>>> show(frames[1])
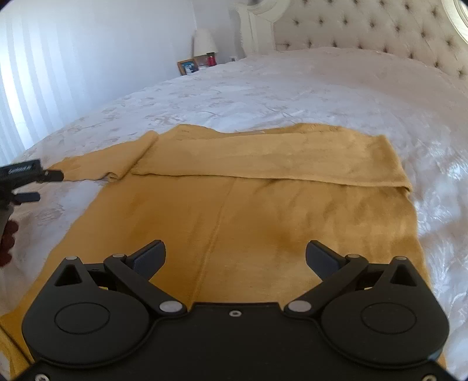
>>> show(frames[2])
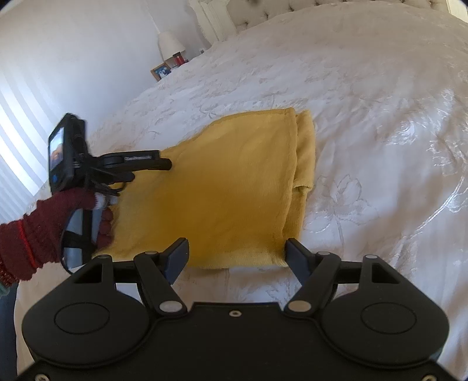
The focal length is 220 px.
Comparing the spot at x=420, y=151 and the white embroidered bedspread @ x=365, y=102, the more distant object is the white embroidered bedspread @ x=365, y=102.
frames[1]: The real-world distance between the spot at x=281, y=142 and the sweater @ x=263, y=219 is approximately 5.7 inches.
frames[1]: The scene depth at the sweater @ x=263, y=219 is 7.7 inches.
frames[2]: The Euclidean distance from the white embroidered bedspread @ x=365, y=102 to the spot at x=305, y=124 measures 3.9 inches.
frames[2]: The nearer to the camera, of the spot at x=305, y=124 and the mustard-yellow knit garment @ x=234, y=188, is the mustard-yellow knit garment @ x=234, y=188.
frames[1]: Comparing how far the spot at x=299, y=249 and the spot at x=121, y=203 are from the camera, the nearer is the spot at x=299, y=249.
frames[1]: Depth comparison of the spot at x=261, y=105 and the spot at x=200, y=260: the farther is the spot at x=261, y=105.
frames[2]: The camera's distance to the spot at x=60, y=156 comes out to 7.1 inches.
